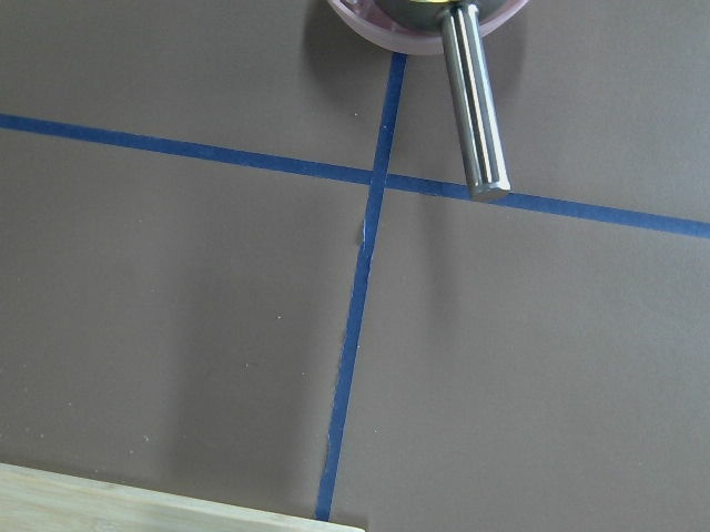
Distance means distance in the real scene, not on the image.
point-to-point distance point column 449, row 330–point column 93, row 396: 24.9 centimeters
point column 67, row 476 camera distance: 35.2 centimeters
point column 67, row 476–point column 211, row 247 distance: 18.6 centimeters
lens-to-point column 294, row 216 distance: 35.1 centimeters
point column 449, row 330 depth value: 34.5 centimeters
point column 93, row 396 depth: 35.4 centimeters
